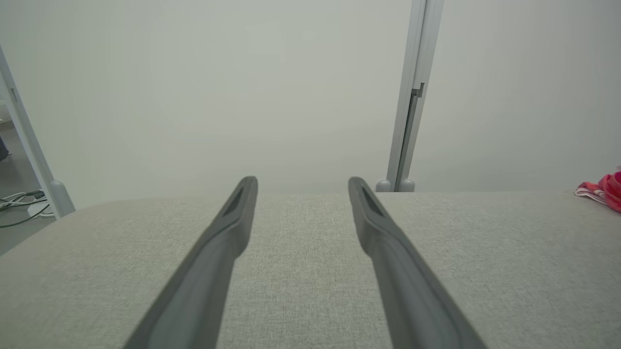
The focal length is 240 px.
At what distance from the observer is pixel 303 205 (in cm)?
34.1

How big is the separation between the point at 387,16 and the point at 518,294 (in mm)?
529

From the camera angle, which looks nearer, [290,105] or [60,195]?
[290,105]

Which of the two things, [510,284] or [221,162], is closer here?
[510,284]

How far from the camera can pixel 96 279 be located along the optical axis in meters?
0.218

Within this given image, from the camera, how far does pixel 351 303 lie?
19.1 cm

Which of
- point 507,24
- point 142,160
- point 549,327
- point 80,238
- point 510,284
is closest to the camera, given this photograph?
point 549,327

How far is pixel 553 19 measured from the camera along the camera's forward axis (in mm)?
506

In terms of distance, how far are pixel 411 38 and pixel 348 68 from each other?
15.0 cm

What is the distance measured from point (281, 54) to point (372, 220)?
0.533 meters

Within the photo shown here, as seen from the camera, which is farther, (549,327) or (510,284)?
(510,284)

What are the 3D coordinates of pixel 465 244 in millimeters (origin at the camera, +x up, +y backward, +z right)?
(-82, -249, 164)

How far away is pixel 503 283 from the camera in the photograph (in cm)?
20.3

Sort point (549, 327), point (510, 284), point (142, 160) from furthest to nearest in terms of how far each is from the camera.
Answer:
1. point (142, 160)
2. point (510, 284)
3. point (549, 327)

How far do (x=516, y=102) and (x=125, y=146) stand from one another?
100.8 centimetres

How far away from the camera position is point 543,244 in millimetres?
247

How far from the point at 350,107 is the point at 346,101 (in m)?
0.019

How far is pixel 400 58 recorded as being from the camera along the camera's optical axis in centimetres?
53.9

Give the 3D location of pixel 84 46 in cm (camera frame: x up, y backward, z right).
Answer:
(27.1, -51.6, -50.9)

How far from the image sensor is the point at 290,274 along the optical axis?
0.724ft

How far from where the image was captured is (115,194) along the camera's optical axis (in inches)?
26.75

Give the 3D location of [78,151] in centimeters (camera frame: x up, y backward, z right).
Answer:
(4.1, -62.4, -62.5)

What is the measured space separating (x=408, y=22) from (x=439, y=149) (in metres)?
0.324
